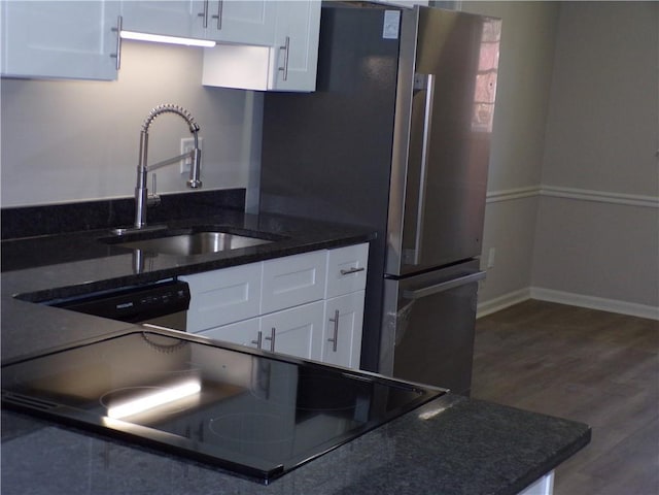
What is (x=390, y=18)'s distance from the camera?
3.56m

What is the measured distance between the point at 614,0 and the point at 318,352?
3750mm

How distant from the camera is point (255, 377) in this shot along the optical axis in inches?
66.2

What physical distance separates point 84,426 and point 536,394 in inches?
137

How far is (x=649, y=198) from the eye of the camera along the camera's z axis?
6.15m

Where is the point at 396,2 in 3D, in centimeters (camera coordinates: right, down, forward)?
(27, -98, 388)

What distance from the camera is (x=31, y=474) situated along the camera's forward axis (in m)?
1.21

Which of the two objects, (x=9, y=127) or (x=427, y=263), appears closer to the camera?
(x=9, y=127)

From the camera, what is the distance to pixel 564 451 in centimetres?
147

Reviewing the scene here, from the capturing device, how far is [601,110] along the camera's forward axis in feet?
20.5

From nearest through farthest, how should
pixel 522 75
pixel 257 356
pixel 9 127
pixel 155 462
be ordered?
1. pixel 155 462
2. pixel 257 356
3. pixel 9 127
4. pixel 522 75

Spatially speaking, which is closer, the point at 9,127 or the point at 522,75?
the point at 9,127

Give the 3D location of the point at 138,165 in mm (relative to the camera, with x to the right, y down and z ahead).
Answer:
(-664, -284, 3365)

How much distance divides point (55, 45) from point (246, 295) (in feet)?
3.23

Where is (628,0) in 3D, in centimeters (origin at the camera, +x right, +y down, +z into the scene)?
(188, -155, 607)

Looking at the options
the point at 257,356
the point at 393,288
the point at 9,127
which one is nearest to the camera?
the point at 257,356

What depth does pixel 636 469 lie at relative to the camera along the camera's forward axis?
369 centimetres

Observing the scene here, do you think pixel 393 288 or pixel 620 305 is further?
pixel 620 305

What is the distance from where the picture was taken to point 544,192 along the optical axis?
6508mm

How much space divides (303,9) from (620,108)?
328cm

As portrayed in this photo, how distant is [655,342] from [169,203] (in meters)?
3.32

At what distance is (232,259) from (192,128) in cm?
63

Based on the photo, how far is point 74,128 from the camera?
3184 millimetres
